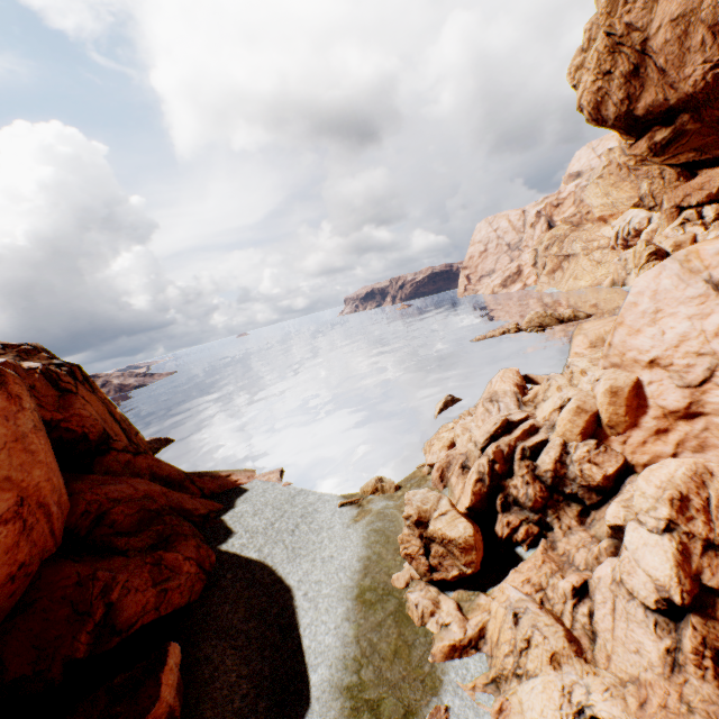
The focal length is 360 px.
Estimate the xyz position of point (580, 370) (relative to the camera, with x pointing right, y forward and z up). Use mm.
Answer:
(9614, 15656, -465)

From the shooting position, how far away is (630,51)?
31.4 metres

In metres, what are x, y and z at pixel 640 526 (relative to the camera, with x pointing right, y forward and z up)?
(6.84, 8.73, -4.05)

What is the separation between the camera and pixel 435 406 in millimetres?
34875

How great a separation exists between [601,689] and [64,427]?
27349 mm

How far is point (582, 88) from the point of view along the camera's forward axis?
123 ft

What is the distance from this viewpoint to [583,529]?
13414 mm

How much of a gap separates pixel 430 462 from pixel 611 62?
4031cm

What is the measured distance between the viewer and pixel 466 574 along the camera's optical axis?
1323cm

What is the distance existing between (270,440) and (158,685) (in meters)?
29.5

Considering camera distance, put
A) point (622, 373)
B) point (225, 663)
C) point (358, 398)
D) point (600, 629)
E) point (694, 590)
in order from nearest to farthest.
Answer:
point (694, 590)
point (600, 629)
point (225, 663)
point (622, 373)
point (358, 398)

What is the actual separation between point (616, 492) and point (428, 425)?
1801 cm

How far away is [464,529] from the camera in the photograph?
1340cm

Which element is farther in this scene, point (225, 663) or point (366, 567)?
point (366, 567)

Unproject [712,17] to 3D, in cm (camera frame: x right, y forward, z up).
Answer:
(2520, 2564, 2440)

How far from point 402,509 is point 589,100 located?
4340 centimetres

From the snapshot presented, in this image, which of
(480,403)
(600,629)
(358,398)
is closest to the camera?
(600,629)

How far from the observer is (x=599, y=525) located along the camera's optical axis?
1309cm

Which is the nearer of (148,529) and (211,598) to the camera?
(211,598)

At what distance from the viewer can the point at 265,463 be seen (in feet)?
106

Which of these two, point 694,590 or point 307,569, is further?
point 307,569

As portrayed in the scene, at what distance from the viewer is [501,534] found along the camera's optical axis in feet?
47.4

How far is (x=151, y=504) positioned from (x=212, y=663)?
9.10 m
